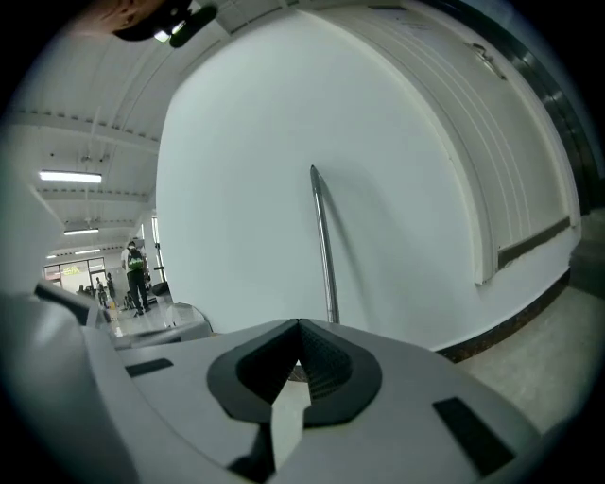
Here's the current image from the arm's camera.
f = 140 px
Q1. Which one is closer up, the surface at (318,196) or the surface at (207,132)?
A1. The surface at (318,196).

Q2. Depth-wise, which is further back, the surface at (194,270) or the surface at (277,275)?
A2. The surface at (194,270).

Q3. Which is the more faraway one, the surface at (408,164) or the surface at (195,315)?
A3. The surface at (195,315).

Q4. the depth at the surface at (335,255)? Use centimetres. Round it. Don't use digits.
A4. Thirty-six centimetres.

